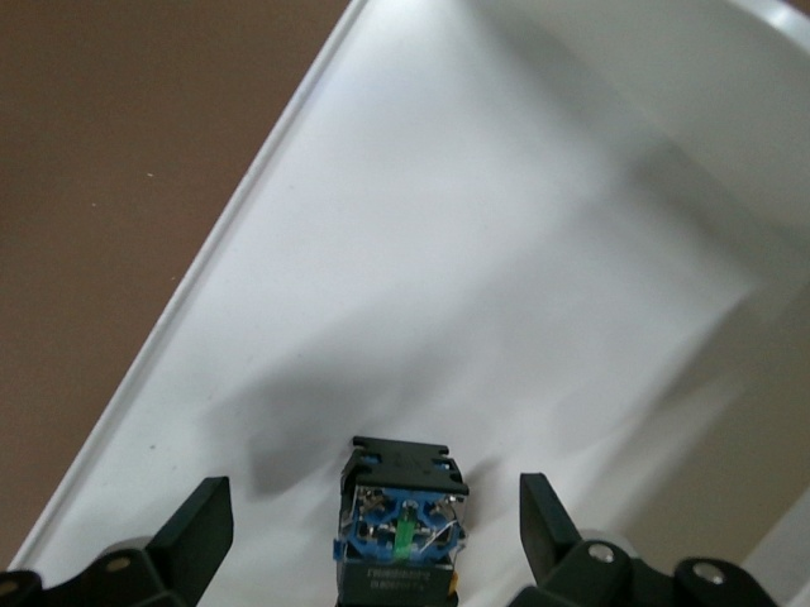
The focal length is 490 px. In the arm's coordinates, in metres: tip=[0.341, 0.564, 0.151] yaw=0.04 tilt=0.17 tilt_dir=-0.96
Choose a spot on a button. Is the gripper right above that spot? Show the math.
Button: pixel (377, 538)
Where the gripper would land: (375, 483)
Gap right in the picture ≈ 0.000 m
Gap up in the picture ≈ 0.000 m
Picture right, in the arm's axes = (cos(yaw), sin(yaw)) = (cos(0.04), sin(0.04)) = (0.999, 0.040)
Picture up, in the arm's axes = (-sin(yaw), cos(yaw)) = (-0.040, 0.999)
Move = gap right × picture right + gap up × picture up = 0.000 × (0.999, 0.040) + 0.000 × (-0.040, 0.999) = (0.000, 0.000) m
New position = tip + move = (0.341, 0.564) + (0.000, 0.000) = (0.341, 0.564) m
Distance to move = √(0.000² + 0.000²) = 0.000 m
Lined up (within 0.02 m)? 0.000 < 0.02, so yes
